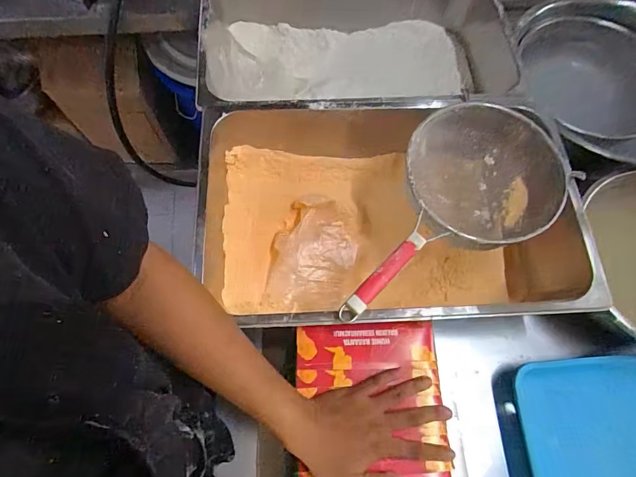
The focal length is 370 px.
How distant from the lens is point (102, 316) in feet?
1.06

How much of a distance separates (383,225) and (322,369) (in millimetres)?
290

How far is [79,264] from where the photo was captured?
31.3 centimetres

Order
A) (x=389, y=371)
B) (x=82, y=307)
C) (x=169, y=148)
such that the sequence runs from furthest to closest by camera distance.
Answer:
(x=169, y=148)
(x=389, y=371)
(x=82, y=307)

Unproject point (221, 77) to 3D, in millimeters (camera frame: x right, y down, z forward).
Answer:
(-149, -248, 579)

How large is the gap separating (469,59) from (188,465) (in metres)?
0.90

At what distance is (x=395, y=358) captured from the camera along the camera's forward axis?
462mm

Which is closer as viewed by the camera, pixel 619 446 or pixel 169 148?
pixel 619 446

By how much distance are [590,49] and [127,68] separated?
3.848ft

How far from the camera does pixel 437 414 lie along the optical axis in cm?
43.7

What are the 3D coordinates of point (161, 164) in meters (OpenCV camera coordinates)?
(-0.602, -0.284, 1.444)

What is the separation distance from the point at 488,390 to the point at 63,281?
56.9 cm

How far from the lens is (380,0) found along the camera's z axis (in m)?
0.73

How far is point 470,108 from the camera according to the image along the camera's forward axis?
56.7 cm

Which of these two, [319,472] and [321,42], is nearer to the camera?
[319,472]

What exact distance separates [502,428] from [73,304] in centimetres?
58.2

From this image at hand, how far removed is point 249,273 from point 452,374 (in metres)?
0.34

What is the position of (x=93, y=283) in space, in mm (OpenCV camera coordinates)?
(-191, 38, 319)

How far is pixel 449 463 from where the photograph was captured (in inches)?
16.73

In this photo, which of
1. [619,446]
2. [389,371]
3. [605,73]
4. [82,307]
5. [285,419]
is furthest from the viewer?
[605,73]

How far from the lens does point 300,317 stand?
0.45m

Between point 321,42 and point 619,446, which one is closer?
point 619,446

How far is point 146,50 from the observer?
3.499 feet
